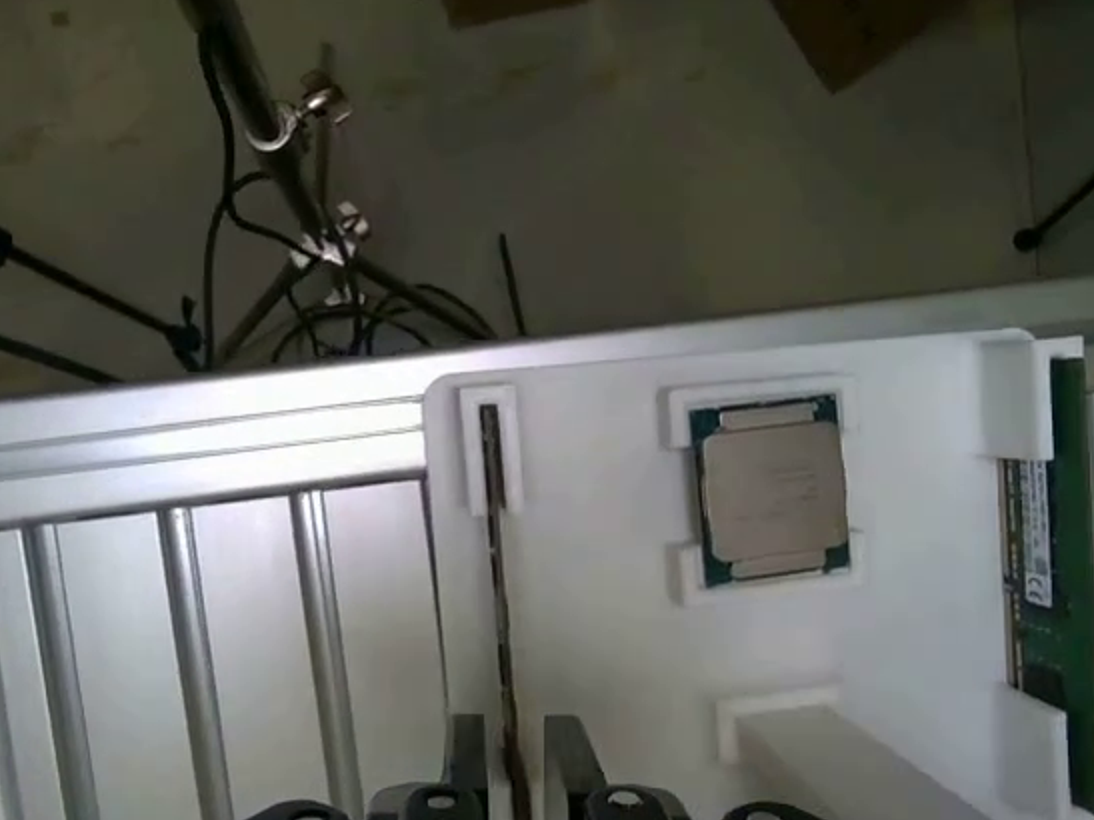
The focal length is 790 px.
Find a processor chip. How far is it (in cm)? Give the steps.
Position in the image: (769, 457)
Endpoints: (762, 402), (780, 575)
Span in pixels = √((780 - 762)² + (575 - 402)²) = 174 px
Real span ≈ 5.1 cm
Depth = focal length × real span / span in pixels = 790 × 5.1 / 174 = 23.2 cm
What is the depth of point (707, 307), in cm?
109.3
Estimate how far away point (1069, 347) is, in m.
0.22
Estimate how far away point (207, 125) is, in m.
1.04
